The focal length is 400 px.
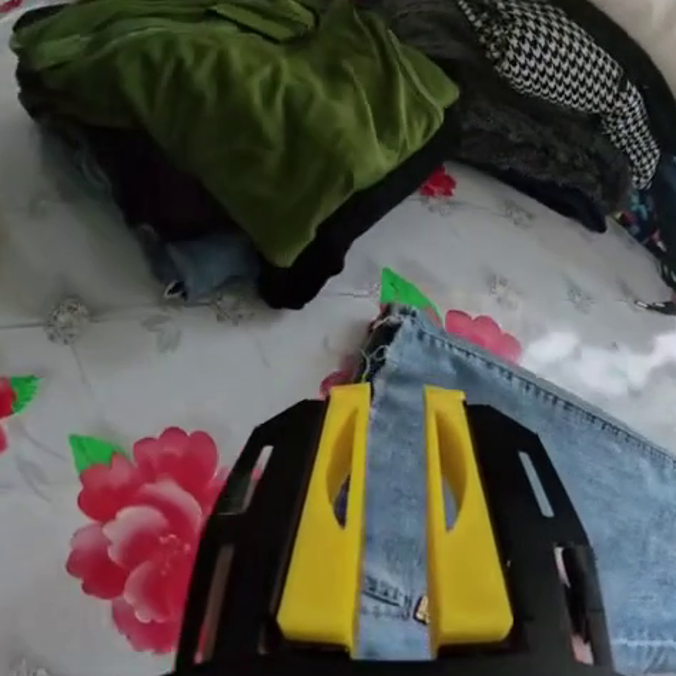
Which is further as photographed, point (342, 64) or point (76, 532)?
point (342, 64)

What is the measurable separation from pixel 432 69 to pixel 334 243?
18.3 cm

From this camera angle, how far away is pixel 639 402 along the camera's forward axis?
0.35m

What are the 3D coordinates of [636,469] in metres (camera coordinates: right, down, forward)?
(0.279, 0.119, 0.295)

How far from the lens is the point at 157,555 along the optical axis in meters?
0.20

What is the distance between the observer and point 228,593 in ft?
0.21

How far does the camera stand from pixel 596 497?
27.4 centimetres

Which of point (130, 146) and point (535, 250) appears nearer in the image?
point (130, 146)

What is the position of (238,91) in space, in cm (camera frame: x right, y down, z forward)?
(-5.5, -12.8, 19.0)

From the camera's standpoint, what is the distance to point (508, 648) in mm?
49

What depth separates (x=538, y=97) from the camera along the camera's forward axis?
1.152ft

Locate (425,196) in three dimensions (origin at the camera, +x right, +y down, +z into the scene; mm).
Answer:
(86, -148, 397)

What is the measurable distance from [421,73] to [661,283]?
1.639 feet

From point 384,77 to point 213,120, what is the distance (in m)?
0.14

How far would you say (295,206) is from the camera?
0.20 m

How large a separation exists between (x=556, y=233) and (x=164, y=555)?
1.681 ft

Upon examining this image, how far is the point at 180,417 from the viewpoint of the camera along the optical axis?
9.43 inches

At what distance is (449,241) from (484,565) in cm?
34.8

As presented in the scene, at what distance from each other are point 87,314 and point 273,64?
19.7cm

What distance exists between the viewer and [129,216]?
0.24 m

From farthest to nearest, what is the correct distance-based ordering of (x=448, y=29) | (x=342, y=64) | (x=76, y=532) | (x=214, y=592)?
(x=448, y=29), (x=342, y=64), (x=76, y=532), (x=214, y=592)

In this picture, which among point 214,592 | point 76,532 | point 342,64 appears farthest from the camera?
point 342,64

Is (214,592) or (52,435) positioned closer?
(214,592)
